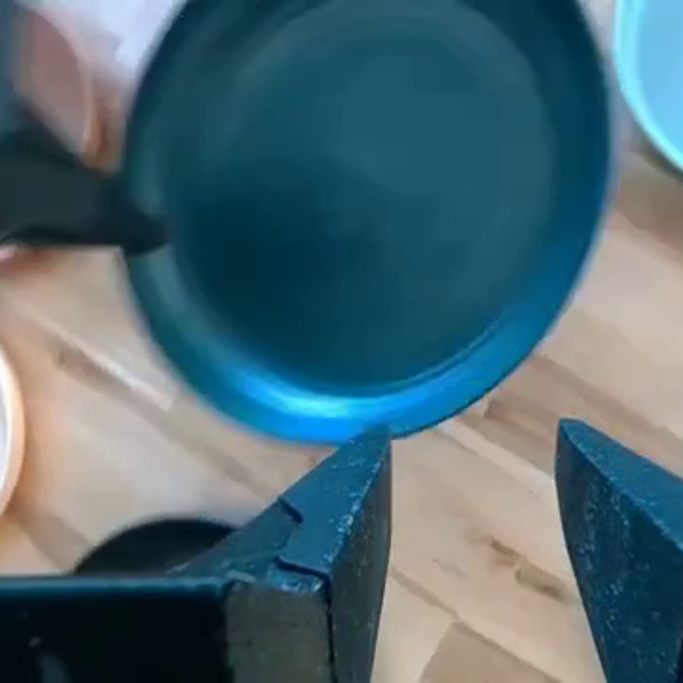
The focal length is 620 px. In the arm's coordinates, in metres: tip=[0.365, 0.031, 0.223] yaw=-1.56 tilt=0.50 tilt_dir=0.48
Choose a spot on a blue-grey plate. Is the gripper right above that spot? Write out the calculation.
Blue-grey plate: pixel (367, 135)
Spot straight below the gripper: (543, 412)
Gap right in the image ≈ -0.061 m
Gap up in the image ≈ 0.111 m
Image right, in the arm's axes = (cos(yaw), sin(yaw)) = (cos(-1.56), sin(-1.56)) = (0.011, -1.000)
Image up, in the arm's axes = (-sin(yaw), cos(yaw)) = (1.000, 0.011)
Move = gap right × image right + gap up × image up = -0.061 × (0.011, -1.000) + 0.111 × (1.000, 0.011) = (0.110, 0.062) m
Goal = tip + move = (0.365, 0.031) + (0.110, 0.062) = (0.475, 0.093) m
Length of the move = √(0.110² + 0.062²) = 0.126 m
Lined up (within 0.02 m)? 0.126 ≥ 0.02, so no
